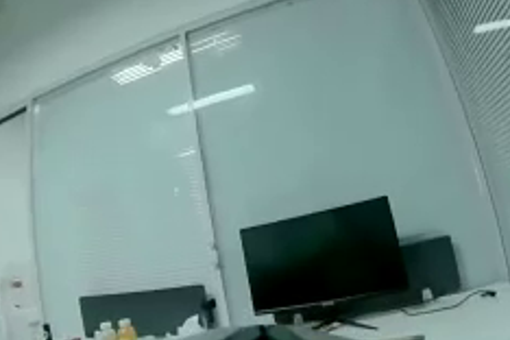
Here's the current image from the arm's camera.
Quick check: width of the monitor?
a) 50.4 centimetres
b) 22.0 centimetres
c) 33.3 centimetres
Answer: c)
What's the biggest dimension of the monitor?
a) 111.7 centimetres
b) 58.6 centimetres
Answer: b)
